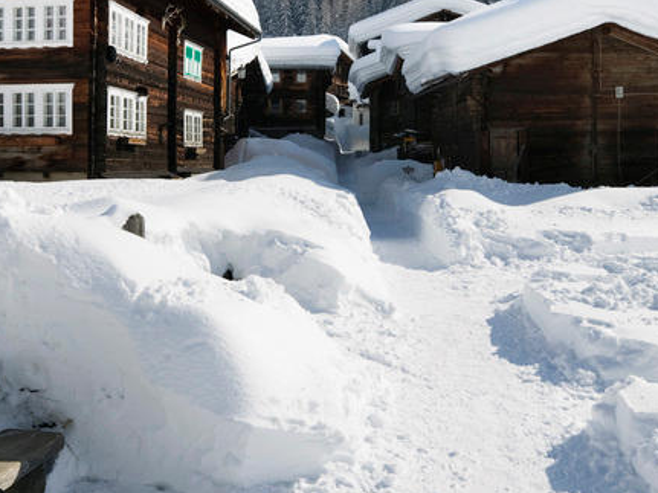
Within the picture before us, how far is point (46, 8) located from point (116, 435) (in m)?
11.6

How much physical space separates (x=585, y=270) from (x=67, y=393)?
258 inches

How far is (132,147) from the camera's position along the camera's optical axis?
48.2 feet

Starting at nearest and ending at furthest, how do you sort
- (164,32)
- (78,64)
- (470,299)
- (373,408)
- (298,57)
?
1. (373,408)
2. (470,299)
3. (78,64)
4. (164,32)
5. (298,57)

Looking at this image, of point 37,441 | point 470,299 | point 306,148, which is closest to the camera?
point 37,441

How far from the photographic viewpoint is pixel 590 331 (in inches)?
239

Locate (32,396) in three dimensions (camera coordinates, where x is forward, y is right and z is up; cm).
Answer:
(473, -216, -107)

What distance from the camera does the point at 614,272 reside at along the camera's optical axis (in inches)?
331

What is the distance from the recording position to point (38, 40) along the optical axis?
43.1 ft

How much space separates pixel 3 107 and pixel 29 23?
6.28 ft

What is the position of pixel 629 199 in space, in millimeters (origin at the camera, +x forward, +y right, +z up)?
(12392, 5860, 981)

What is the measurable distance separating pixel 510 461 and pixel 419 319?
302cm

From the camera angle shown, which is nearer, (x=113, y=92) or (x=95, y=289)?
(x=95, y=289)

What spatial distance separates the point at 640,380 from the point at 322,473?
253 cm

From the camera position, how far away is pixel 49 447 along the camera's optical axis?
4.18m

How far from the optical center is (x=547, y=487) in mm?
4098

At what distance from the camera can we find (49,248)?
489 cm

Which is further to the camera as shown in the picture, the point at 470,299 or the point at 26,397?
the point at 470,299

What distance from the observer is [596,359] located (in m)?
5.81

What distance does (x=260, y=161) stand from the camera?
57.8 feet

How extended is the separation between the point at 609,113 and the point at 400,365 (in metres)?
12.0

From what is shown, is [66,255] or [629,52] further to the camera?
[629,52]

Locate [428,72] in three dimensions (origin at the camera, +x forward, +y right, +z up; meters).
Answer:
(15.87, 2.52, 4.51)
